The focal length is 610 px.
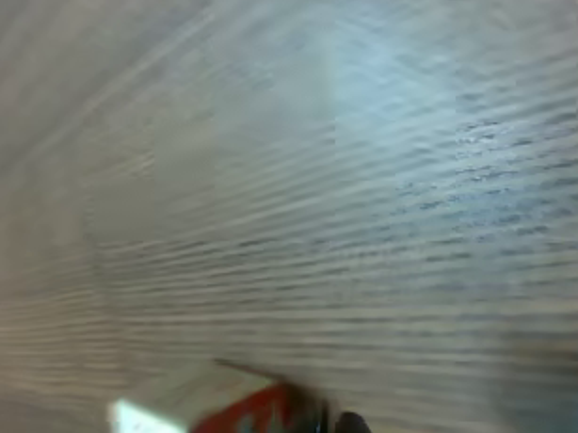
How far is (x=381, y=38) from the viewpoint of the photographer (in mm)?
109

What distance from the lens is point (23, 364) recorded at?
28.8 centimetres

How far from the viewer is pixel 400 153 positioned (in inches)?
4.33

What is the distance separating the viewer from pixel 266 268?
145 mm

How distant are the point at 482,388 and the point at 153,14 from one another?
0.120m

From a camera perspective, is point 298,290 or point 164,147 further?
point 164,147

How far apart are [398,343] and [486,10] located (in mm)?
63

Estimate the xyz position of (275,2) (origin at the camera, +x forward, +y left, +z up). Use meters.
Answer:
(0.126, 0.002, 0.044)

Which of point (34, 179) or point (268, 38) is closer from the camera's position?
point (268, 38)

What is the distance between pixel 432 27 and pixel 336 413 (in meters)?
0.085

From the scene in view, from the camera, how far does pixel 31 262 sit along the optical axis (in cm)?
25.7

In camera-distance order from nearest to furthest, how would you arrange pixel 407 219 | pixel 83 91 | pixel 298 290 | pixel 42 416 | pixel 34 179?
pixel 407 219
pixel 298 290
pixel 83 91
pixel 34 179
pixel 42 416

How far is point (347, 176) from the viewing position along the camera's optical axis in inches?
4.74

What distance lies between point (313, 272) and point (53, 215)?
0.438ft

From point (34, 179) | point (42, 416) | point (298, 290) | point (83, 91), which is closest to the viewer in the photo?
point (298, 290)

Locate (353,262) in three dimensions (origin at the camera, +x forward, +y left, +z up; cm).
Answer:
(12.4, -1.3, -0.9)

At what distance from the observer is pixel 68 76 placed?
0.200 m

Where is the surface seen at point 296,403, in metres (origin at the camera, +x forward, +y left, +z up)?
(0.146, -0.002, -0.045)

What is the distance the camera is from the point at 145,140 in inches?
6.79

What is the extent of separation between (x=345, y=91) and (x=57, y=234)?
151mm

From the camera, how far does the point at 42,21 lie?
207 millimetres

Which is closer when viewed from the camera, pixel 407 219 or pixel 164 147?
pixel 407 219
